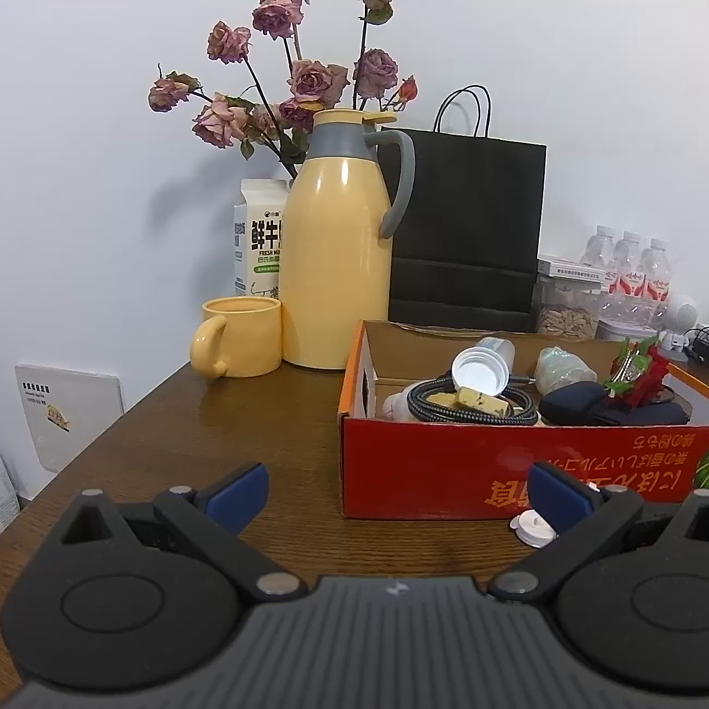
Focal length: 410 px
Looking through the camera, the milk carton at (257, 240) is about twenty inches away.
Side to side, the width of the yellow thermos jug at (336, 246) is about five inches.
Of the yellow thermos jug at (336, 246) and the white cap at (533, 529), nearest the camera position is the white cap.
The yellow mug at (238, 338) sits sixteen inches from the camera.
From the camera's viewpoint, the farther of the dark pouch at (576, 407) and the black paper bag at (467, 229) is the black paper bag.
Between the red cardboard box at (456, 464) and the white bottle at (484, 368), the object deeper in the scene is the white bottle.
